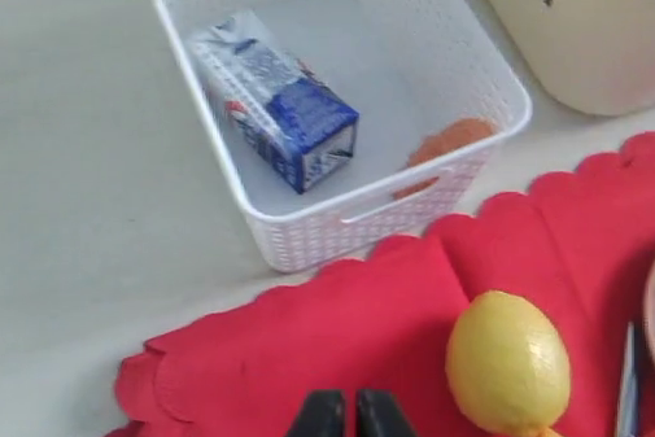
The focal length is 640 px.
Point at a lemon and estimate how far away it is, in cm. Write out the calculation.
Position in the image: (507, 359)
Opposite edges: (458, 318), (557, 417)
Span in pixels = √((557 - 458)² + (417 - 318)²) = 140 px
Actual span ≈ 6.4 cm
Distance = focal length · actual span / span in pixels = 640 · 6.4 / 140 = 29.3 cm
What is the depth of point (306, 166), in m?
0.350
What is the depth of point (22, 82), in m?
0.408
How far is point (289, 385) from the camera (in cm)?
32.7
